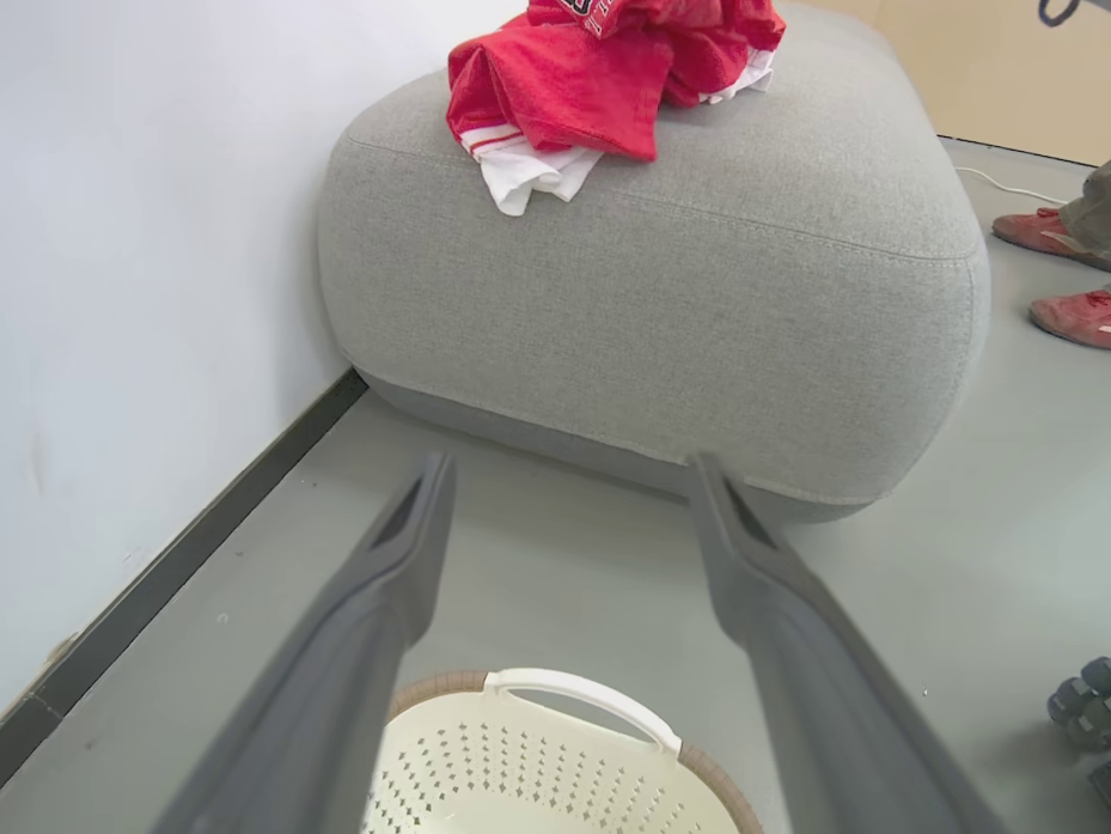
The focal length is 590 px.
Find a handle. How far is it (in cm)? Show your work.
Position in the image: (568, 686)
Endpoints: (499, 671), (674, 734)
Apparent span = sqrt((674 - 499)^2 + (734 - 671)^2) = 186 px
True span ≈ 9.9 cm
Distance from the camera = focal length * true span / apparent span = 590 * 9.9 / 186 = 31.4 cm
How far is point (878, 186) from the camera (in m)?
0.40
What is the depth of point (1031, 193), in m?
1.38
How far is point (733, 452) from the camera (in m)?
0.49
